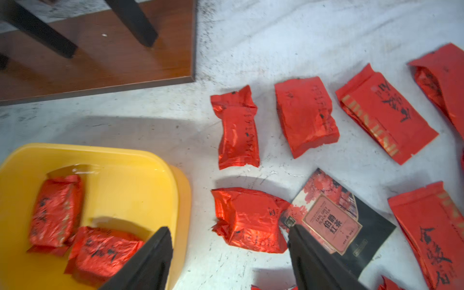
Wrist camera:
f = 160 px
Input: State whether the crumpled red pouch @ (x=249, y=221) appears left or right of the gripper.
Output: Right
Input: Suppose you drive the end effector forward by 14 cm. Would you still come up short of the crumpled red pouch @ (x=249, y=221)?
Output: Nope
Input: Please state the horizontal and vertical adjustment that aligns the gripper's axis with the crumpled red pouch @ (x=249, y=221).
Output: 2.1 cm to the right, 6.5 cm down
